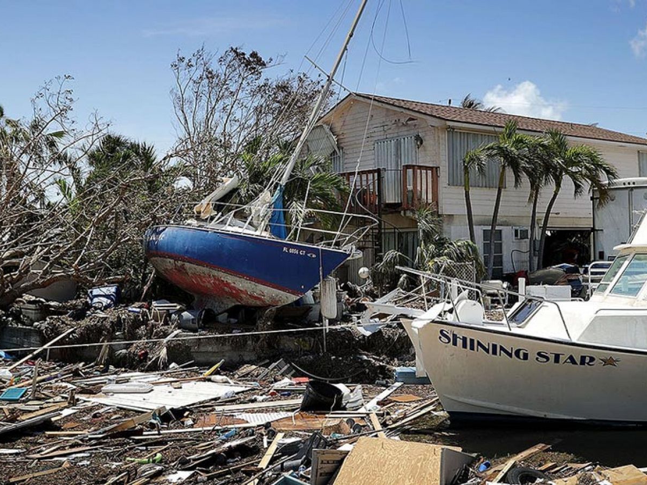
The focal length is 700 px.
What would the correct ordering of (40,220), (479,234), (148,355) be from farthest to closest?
(479,234) > (40,220) > (148,355)

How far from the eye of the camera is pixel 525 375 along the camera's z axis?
8.80 m

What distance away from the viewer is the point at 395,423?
9260 millimetres

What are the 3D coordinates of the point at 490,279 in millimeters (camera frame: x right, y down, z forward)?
(4698, 1039, 19507)

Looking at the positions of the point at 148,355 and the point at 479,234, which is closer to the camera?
the point at 148,355

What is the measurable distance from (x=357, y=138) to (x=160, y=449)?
619 inches

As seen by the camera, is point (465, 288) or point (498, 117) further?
point (498, 117)

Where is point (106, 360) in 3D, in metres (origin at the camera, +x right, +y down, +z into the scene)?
(-4.14, 2.25, 13.35)

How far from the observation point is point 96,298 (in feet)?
51.7

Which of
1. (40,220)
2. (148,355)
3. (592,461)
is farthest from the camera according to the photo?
(40,220)

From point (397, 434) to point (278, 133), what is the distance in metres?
16.1

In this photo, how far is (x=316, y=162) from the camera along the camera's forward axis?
753 inches

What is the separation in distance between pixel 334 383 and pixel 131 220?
24.7 feet

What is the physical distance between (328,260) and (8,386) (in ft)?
19.3

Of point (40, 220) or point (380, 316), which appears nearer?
point (380, 316)

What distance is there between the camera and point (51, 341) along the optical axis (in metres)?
12.7

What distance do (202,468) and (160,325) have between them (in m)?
6.73

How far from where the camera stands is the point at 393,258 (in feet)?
58.5

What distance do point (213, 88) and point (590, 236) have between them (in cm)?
1307

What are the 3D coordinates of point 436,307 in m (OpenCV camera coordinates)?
(1.61, 0.92, 9.87)

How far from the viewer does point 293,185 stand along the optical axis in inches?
682

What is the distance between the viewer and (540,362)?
8654 millimetres

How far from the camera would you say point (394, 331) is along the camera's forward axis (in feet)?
44.9
